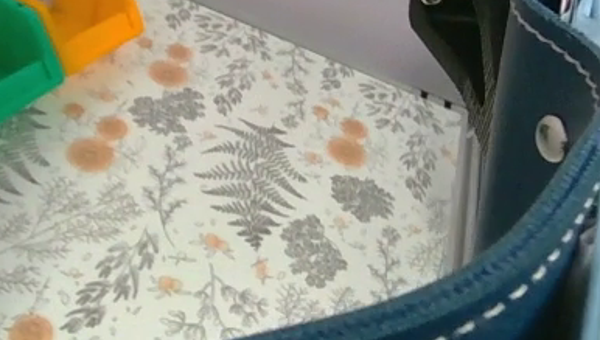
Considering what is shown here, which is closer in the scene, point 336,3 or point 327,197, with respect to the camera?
point 327,197

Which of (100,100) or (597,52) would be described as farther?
(100,100)

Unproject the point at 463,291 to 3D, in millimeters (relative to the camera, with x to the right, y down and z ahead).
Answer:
(13, 10, 57)

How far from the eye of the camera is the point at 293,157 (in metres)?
0.647

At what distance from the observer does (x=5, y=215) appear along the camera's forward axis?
0.491m

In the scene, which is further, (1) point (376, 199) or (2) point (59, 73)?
(1) point (376, 199)

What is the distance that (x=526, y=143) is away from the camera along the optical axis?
3.77 inches

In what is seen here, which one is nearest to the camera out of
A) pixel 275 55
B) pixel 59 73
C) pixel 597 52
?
pixel 597 52

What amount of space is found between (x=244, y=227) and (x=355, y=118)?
0.215 m

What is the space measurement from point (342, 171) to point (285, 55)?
181 millimetres

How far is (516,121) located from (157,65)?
2.012 feet

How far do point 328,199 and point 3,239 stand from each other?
28.3 cm

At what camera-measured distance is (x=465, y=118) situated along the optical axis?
31.38 inches

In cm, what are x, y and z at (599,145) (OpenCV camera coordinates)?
(3.1, -0.3, 7.5)

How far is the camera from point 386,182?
26.20 inches

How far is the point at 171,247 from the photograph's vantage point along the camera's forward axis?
526mm

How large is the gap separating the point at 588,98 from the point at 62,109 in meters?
0.563

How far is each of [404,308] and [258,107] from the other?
0.631 meters

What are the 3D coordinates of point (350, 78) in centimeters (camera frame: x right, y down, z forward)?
(5.5, -10.5, 77.5)

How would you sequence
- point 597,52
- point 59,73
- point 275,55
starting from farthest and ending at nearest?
point 275,55, point 59,73, point 597,52

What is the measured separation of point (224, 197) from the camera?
1.907 ft

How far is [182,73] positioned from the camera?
2.236ft

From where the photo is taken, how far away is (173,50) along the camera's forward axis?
2.302 feet
